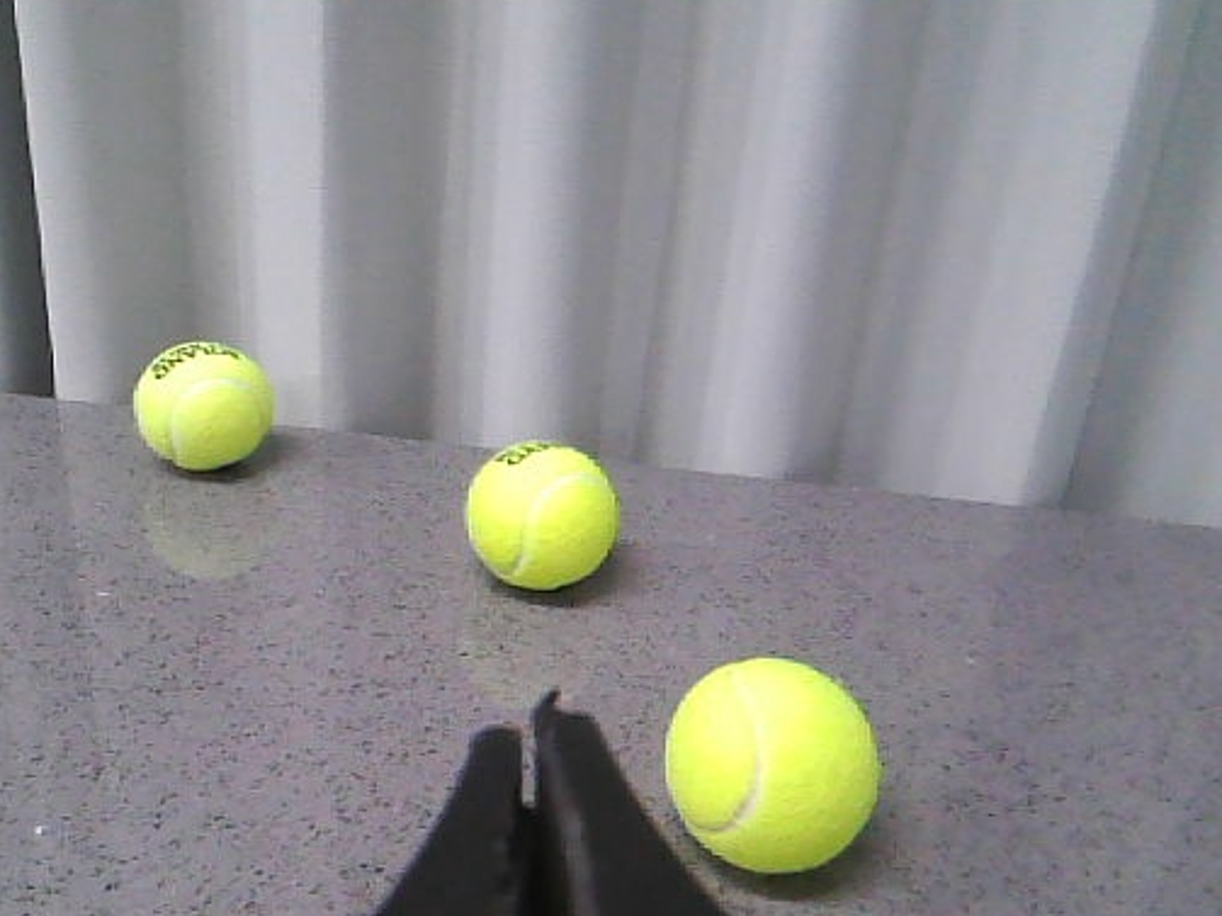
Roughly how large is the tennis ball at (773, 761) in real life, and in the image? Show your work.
Real span ≈ 6.3 cm
Opposite edges: (773, 659), (773, 871)
Span in pixels = 871 - 659 = 212 px
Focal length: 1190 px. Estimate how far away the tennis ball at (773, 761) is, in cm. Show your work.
Depth = focal length · real span / span in pixels = 1190 · 6.3 / 212 = 35.4 cm
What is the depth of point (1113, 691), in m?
0.491
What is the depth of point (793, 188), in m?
0.606
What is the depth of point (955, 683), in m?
0.487
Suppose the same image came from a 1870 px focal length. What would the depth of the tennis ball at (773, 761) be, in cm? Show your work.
Depth = focal length · real span / span in pixels = 1870 · 6.3 / 212 = 55.6 cm
